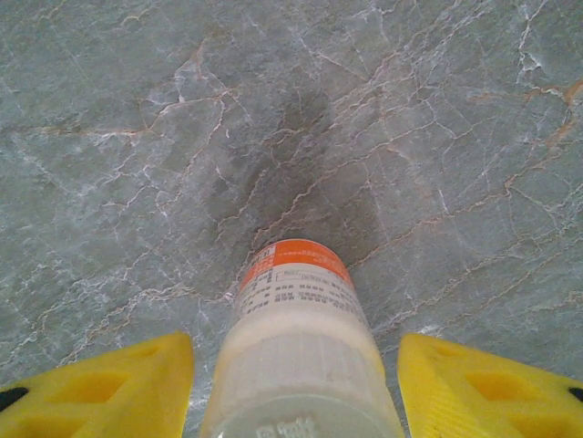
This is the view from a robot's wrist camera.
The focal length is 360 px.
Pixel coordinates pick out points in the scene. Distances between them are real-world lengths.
As the crow flies, point (29, 319) to point (167, 343) is 10.9 cm.
Ranking point (40, 76) and point (29, 319) by depth, the farther comes out as point (29, 319).
Seen from the camera, point (393, 310) lies at a depth of 15.1 cm.
In the real scene, point (384, 119) and point (40, 76) are separated by 12.6 cm, point to point.
The segment joining point (45, 233) and point (393, 310) has a length of 14.6 cm.
